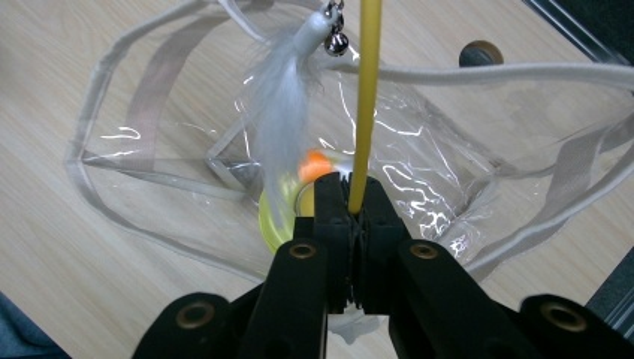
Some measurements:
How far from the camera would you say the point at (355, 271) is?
Roughly 8.7 centimeters

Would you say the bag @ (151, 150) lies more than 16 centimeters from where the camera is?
Yes

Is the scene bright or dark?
Bright

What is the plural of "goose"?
Geese

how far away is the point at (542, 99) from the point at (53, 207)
Roughly 53.2 centimeters

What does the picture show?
A black gripper holds a thin yellow stick above a clear plastic bag with light trim, with a fluffy pale tassel and some colorful items nearby, on a wood-grain surface.

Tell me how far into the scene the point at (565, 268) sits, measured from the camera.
Roughly 33.9 centimeters

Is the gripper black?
Yes, it's black.

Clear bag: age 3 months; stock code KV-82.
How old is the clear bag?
3 months

